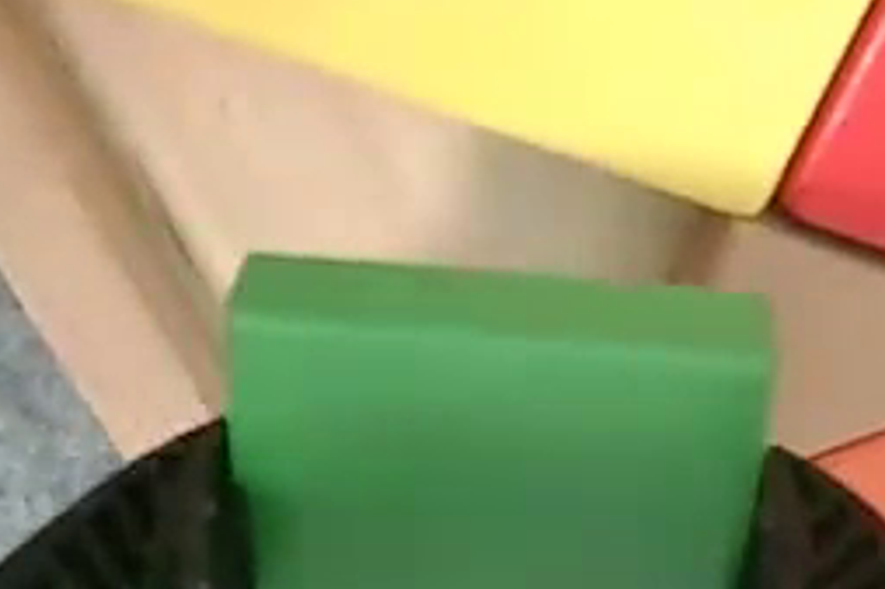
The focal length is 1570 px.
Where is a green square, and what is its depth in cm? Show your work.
Position in the image: (496, 472)
Edge pixels: (235, 468), (752, 510)
Apparent span = sqrt((752 - 235)^2 + (510 - 468)^2) = 519 px
Actual span ≈ 3.8 cm
Depth = focal length * actual span / apparent span = 1570 * 3.8 / 519 = 11.5 cm
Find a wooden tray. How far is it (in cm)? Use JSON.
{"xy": [116, 151], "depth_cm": 13.5}
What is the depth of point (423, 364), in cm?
11.1
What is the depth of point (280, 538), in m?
0.118
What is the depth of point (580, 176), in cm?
13.7
